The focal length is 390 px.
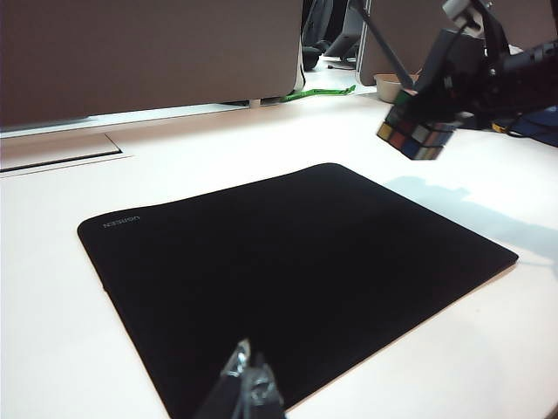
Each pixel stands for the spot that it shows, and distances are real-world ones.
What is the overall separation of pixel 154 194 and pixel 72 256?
5.28 inches

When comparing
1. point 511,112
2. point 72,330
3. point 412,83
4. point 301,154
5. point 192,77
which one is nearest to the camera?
point 72,330

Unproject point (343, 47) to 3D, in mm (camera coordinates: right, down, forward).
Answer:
(188, -542, 1323)

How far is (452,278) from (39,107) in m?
0.62

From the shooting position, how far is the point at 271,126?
2.434 feet

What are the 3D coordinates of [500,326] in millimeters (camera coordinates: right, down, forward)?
(174, 95, 324)

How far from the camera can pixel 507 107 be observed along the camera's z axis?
0.37 m

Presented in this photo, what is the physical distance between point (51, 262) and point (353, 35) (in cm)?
108.7

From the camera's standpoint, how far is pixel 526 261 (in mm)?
408

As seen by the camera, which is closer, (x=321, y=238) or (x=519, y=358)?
(x=519, y=358)

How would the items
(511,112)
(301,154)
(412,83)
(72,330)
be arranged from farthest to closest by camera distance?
(412,83)
(301,154)
(511,112)
(72,330)

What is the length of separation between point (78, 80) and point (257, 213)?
1.298ft

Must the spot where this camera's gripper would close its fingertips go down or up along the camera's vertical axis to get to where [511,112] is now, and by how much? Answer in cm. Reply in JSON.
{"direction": "up", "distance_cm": 13.0}

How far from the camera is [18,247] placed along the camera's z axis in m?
0.37

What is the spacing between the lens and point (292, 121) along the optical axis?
30.66 inches

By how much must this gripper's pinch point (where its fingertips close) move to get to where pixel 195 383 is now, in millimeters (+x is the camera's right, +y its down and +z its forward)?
(-49, 74, 162)

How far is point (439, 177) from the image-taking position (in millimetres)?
585

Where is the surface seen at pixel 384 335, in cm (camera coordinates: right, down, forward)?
(7.5, 9.6, 30.4)

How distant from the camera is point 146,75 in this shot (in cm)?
67.8

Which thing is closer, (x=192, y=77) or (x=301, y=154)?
(x=301, y=154)

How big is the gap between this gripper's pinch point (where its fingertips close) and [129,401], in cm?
19.3

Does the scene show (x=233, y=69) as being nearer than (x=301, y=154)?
No

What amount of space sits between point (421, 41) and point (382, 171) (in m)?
0.58

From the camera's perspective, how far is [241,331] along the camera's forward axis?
11.70 inches

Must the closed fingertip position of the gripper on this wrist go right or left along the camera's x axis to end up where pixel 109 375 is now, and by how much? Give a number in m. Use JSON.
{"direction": "left", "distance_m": 0.107}

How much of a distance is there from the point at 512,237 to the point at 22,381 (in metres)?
0.47

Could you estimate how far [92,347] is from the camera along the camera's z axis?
0.916 feet
